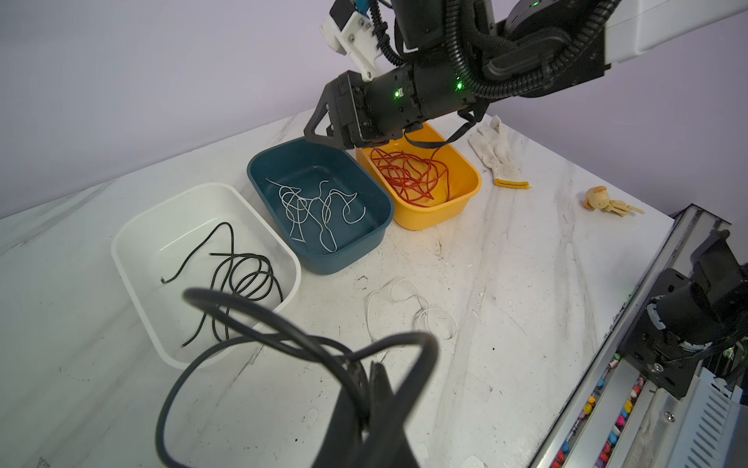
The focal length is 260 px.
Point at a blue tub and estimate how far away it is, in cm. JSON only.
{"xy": [300, 163], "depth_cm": 50.7}
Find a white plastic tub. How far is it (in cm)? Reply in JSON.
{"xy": [157, 239], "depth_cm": 38.8}
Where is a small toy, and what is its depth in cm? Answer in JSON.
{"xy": [598, 200], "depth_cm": 48.4}
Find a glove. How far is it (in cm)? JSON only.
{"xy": [489, 142], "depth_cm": 59.7}
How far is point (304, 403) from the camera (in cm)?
29.9
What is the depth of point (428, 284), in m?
0.39
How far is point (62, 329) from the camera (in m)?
0.33
